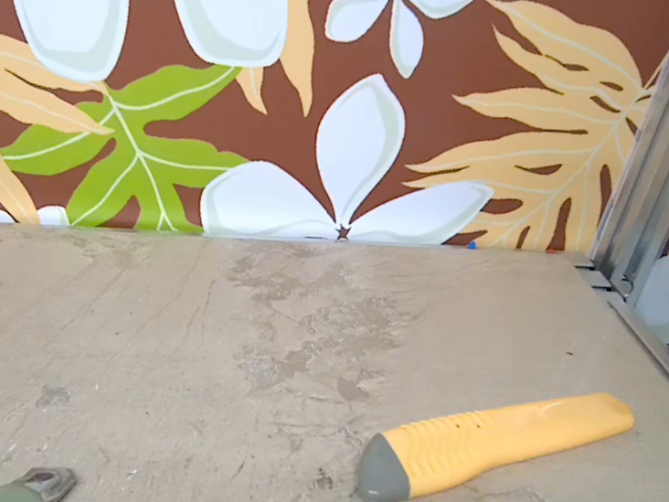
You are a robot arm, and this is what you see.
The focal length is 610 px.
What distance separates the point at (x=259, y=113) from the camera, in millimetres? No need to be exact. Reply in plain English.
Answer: Along the camera's viewing axis, the point at (x=259, y=113) is 472 millimeters out.
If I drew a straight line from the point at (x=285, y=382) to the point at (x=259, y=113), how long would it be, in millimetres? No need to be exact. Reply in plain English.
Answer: Measured point to point, the point at (x=285, y=382) and the point at (x=259, y=113) are 219 millimeters apart.
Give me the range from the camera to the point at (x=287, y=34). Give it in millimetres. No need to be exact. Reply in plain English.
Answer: In camera coordinates, the point at (x=287, y=34) has a depth of 453 millimeters.
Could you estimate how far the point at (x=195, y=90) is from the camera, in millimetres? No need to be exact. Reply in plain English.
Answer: From the look of it, the point at (x=195, y=90) is 458 millimeters from the camera.
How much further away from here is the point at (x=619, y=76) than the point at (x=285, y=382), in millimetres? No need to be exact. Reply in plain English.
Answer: Along the viewing axis, the point at (x=619, y=76) lies beyond the point at (x=285, y=382) by 172 millimeters.
